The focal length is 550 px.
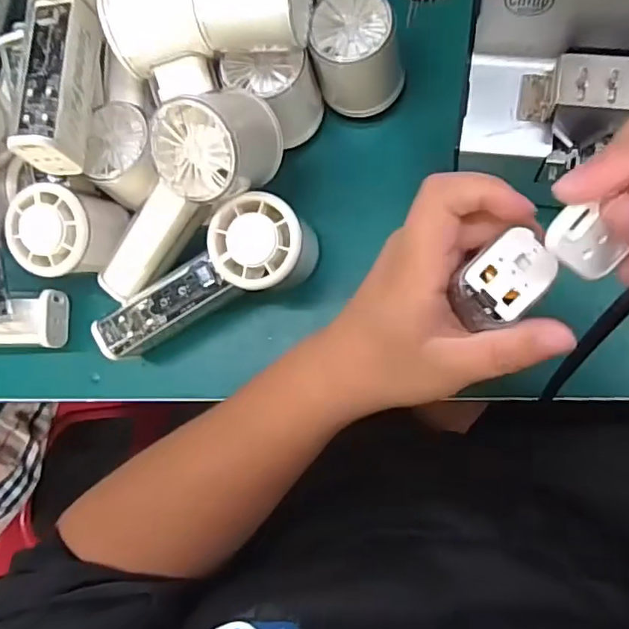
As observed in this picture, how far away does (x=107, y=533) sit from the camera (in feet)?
1.019

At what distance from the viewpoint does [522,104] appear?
0.960ft

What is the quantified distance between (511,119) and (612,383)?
0.156 meters

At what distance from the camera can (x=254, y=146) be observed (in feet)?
1.101

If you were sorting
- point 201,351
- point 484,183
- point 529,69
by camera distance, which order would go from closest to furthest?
point 484,183, point 529,69, point 201,351

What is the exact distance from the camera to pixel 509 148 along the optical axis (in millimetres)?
293

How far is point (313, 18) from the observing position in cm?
34.9

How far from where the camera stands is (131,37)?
13.66 inches

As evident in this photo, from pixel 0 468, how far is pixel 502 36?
2.099 feet

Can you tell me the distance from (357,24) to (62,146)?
19.5 centimetres

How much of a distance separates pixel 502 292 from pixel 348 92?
21.4cm

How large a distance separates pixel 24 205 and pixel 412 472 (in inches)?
11.76

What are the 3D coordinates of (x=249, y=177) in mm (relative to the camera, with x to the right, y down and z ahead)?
(-37, -82, 340)

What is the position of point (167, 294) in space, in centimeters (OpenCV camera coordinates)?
(-9.2, -1.3, 36.3)

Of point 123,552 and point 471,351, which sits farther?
point 123,552

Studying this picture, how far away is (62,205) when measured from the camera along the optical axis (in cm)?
36.1

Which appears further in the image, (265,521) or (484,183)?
(265,521)

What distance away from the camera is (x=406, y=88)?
1.242 ft

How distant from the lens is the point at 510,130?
0.962 feet

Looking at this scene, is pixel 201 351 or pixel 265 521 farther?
pixel 201 351

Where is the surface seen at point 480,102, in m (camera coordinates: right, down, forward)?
(0.092, -0.116, 0.299)

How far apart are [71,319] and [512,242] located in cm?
32.4

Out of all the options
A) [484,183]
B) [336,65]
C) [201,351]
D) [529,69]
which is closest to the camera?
[484,183]
